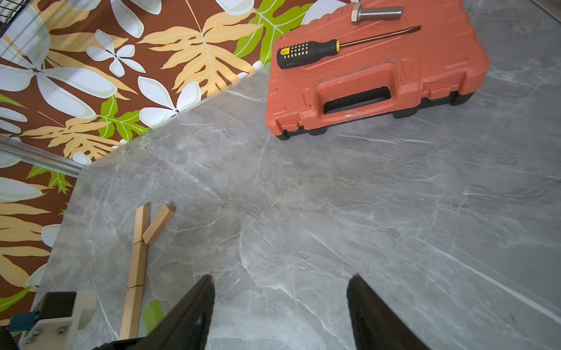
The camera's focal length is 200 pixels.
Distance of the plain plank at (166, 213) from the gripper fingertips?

I'd put it at 37.3 centimetres.

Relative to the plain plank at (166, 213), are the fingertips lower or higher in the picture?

The fingertips are lower in the picture.

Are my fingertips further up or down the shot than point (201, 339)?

The fingertips are further up in the shot.

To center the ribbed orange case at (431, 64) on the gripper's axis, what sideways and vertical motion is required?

To line the gripper up with the ribbed orange case at (431, 64) in its own frame, it should move 17.2 centimetres right and 9.2 centimetres up.

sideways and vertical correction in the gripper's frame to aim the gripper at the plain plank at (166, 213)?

The sideways and vertical offset from the gripper's axis to the plain plank at (166, 213) is 22.7 centimetres left and 15.2 centimetres down.

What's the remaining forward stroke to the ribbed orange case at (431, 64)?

The ribbed orange case at (431, 64) is 19.2 centimetres ahead.

